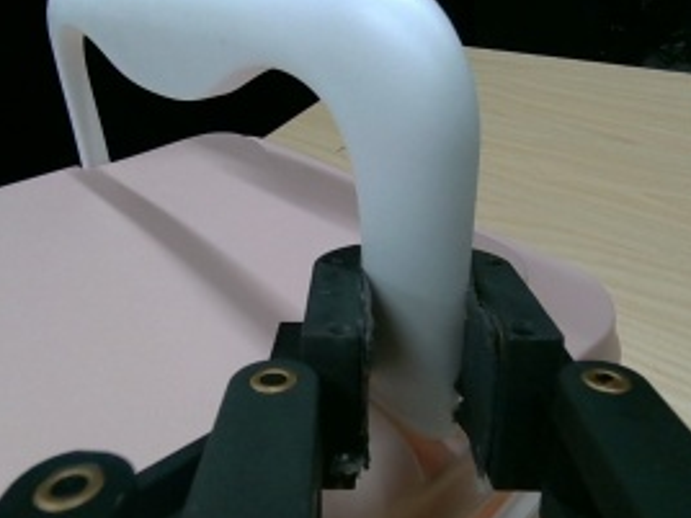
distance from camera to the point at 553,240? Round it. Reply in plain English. It's 37 centimeters away.
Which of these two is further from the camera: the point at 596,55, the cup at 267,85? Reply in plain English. I can't see the cup here.
